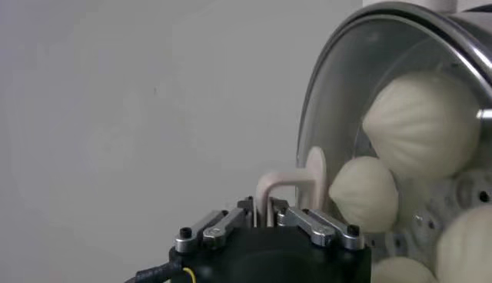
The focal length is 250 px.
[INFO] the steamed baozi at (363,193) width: 6 centimetres
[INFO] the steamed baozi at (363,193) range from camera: 23 centimetres
